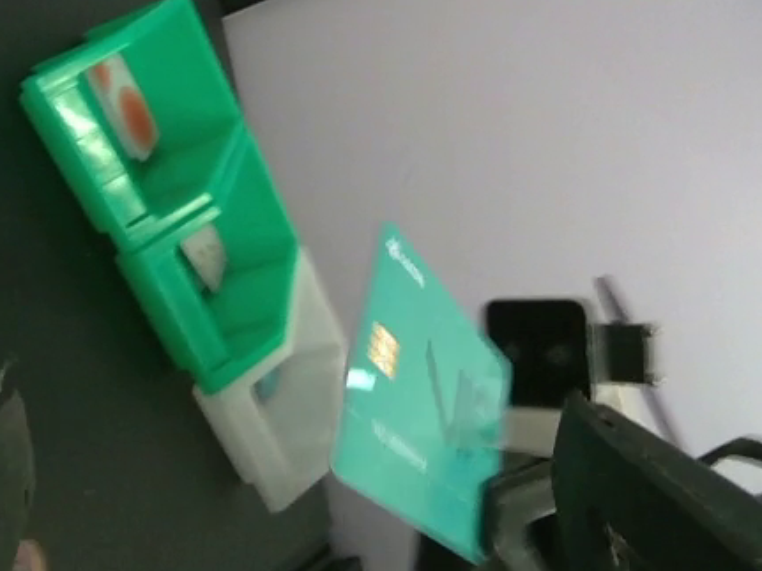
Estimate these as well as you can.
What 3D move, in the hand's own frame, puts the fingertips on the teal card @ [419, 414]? 1.1in right, then 1.4in down, then 1.7in forward
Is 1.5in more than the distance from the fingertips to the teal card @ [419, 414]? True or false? false
